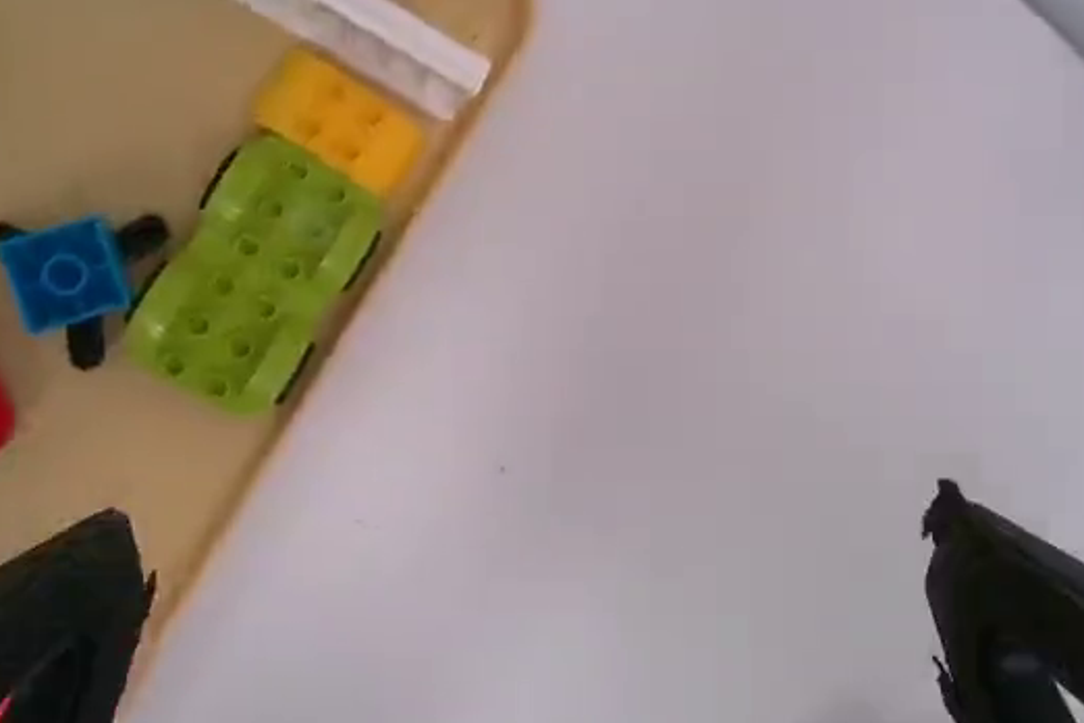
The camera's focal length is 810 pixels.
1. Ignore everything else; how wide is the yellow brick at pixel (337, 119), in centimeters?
approximately 3.3 centimeters
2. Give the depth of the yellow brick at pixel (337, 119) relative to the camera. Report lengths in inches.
approximately 12.0 inches
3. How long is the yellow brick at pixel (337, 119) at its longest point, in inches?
approximately 2.5 inches
